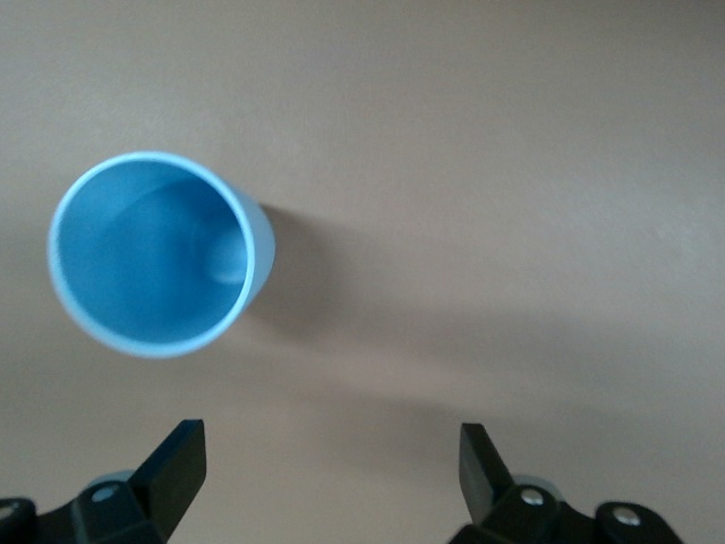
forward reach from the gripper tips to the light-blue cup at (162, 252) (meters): 0.083
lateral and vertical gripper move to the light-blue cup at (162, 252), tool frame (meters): 0.099 to the left, then 0.062 up
